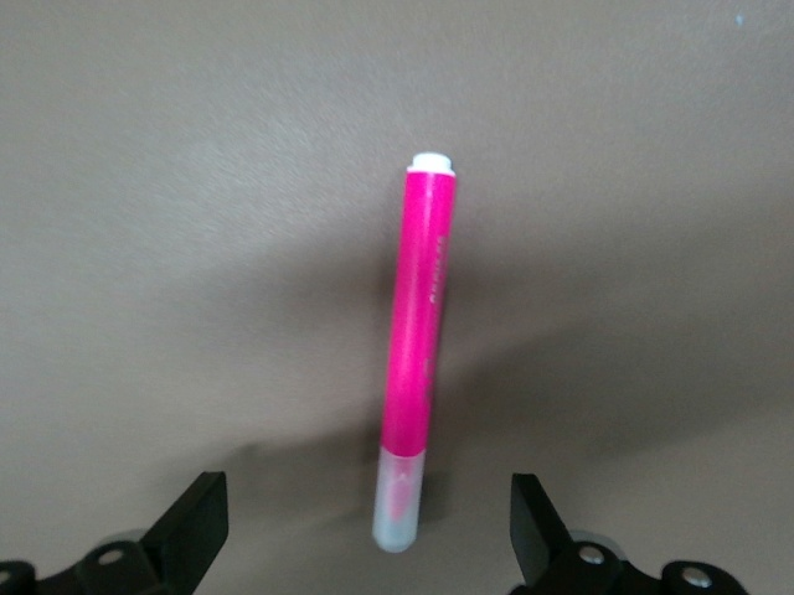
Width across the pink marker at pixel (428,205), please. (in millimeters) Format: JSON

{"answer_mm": 15}

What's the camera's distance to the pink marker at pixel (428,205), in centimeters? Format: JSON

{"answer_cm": 14.3}

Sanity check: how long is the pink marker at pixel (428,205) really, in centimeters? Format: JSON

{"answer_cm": 13.6}

